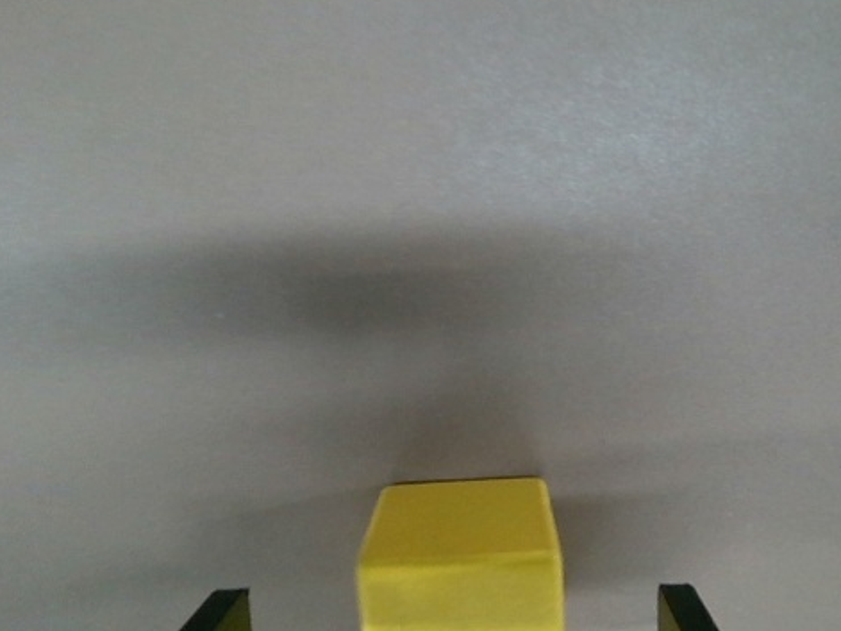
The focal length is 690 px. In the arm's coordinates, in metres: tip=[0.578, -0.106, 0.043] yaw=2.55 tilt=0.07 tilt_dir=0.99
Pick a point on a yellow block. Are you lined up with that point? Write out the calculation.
Yellow block: at (457, 567)
Where the gripper would land: (457, 582)
Gap right in the image: about 0.001 m
Gap up in the image: about 0.004 m
Image right, in the arm's axes = (cos(yaw), sin(yaw)) = (cos(2.55), sin(2.55)) = (-0.830, 0.558)
Image up, in the arm's axes = (-sin(yaw), cos(yaw)) = (-0.558, -0.830)
Move = gap right * image right + gap up * image up = 0.001 * (-0.830, 0.558) + 0.004 * (-0.558, -0.830) = (-0.003, -0.003) m
Goal = tip + move = (0.578, -0.106) + (-0.003, -0.003) = (0.575, -0.109) m
Distance to move = sqrt((-0.003)^2 + (-0.003)^2) = 0.004 m
Lined up (within 0.02 m)? 0.004 < 0.02, so yes
